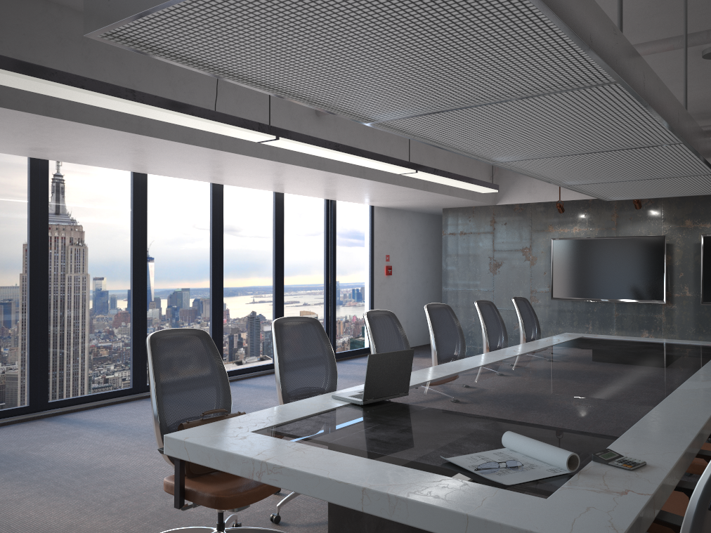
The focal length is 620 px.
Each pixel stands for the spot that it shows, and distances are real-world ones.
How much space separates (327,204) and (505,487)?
7.98m

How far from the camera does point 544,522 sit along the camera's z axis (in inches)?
71.9

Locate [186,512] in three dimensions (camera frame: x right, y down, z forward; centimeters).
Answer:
(-103, 150, 379)

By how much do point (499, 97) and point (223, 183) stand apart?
5320 mm

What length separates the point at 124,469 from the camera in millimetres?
4607

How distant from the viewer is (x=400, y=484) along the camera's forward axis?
7.01 feet

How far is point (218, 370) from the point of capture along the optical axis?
3406mm

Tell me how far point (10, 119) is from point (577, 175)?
4.54 meters

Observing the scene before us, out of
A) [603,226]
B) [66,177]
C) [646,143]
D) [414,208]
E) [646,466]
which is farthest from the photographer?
[414,208]

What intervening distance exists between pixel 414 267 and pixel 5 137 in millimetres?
7930

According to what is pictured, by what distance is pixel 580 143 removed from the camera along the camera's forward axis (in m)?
4.10

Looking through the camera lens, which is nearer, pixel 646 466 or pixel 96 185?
pixel 646 466

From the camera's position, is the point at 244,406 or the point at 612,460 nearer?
the point at 612,460

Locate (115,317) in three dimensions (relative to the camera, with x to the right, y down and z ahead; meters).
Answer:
(-2.66, 0.57, 6.90)

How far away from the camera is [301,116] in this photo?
254 inches

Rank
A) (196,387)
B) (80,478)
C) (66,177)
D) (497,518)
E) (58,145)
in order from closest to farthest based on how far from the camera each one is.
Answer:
(497,518), (196,387), (80,478), (58,145), (66,177)

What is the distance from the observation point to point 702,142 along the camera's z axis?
4.43 m

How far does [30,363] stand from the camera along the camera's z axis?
614cm

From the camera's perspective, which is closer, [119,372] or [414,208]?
[119,372]

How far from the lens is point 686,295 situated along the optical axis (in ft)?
28.3

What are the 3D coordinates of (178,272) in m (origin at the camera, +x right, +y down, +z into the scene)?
(-2.15, 0.08, 7.58)

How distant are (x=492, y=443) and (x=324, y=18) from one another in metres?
1.82

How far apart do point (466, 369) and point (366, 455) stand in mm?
2214
